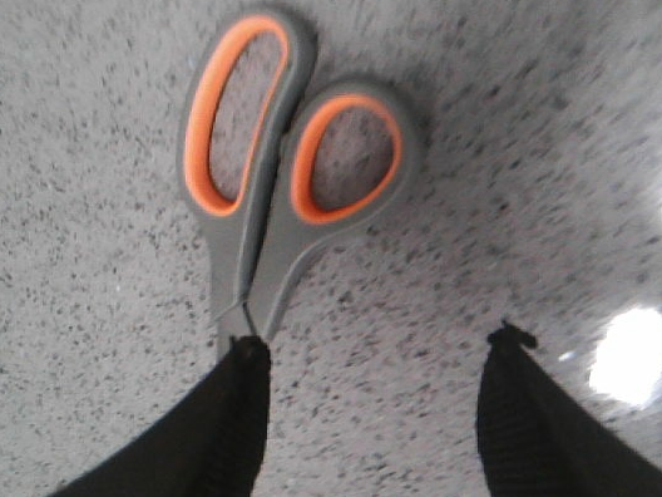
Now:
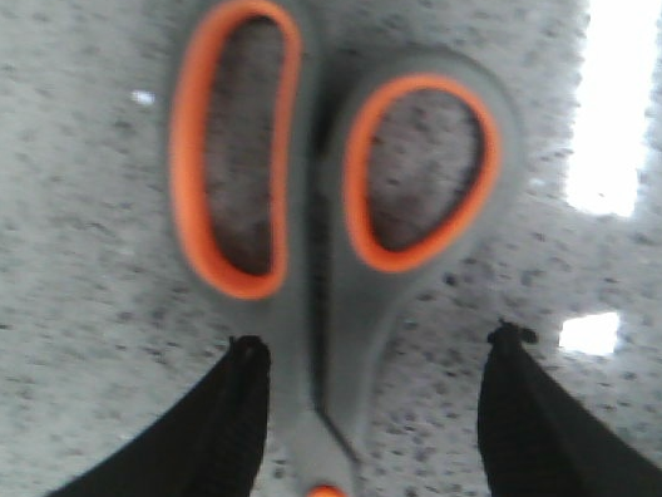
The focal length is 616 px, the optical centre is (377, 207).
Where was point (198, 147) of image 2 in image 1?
[214, 105]
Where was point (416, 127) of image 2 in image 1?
[361, 132]
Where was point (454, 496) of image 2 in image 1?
[319, 394]
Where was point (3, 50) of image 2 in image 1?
[111, 7]
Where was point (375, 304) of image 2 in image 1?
[296, 241]
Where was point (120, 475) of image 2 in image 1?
on the gripper
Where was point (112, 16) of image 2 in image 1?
[185, 5]
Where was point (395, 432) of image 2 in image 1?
[292, 338]
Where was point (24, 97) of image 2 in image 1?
[116, 42]
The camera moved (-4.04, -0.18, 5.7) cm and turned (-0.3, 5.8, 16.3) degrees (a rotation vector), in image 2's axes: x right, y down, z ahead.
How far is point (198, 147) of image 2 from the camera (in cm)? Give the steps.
Match in image 1: (214, 105)
Lens distortion: small
Corrected for the turn = (214, 105) rotated by (0.3, -5.8, -16.3) degrees = (122, 159)
Disparity in x = 122 - 198 = -76 px
Pixels from centre = 122 - 377 = -255 px
Depth = (focal length · move right - pixels from centre · move ahead) / disparity = (616 · (-4.04) - (-255) · 5.7) / (-76) = (-2488.64 - (-1453.5)) / (-76) = -1035.14 / (-76) = 13.6 cm
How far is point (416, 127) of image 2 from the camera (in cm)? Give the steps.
Match in image 1: (361, 132)
Lens distortion: small
Corrected for the turn = (361, 132) rotated by (0.3, -5.8, -16.3) degrees = (278, 144)
Disparity in x = 278 - 416 = -138 px
Pixels from centre = 278 - 377 = -99 px
Depth = (focal length · move right - pixels from centre · move ahead) / disparity = (616 · (-4.04) - (-99) · 5.7) / (-138) = (-2488.64 - (-564.3)) / (-138) = -1924.34 / (-138) = 13.9 cm
